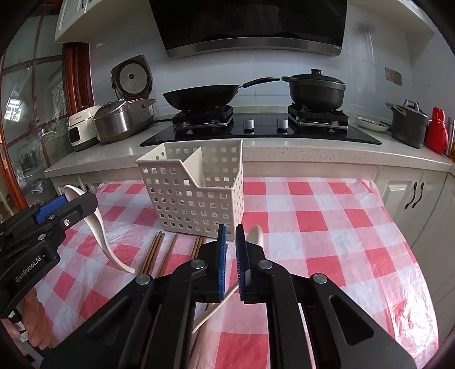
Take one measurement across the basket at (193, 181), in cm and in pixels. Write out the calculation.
Physical size ≈ 16.1 cm
Opposite edges: (189, 141), (190, 233)
Apparent size = sqrt((190 - 189)^2 + (233 - 141)^2) = 92 px
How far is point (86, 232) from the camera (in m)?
0.315
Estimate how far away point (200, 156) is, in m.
0.293
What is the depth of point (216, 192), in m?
0.234
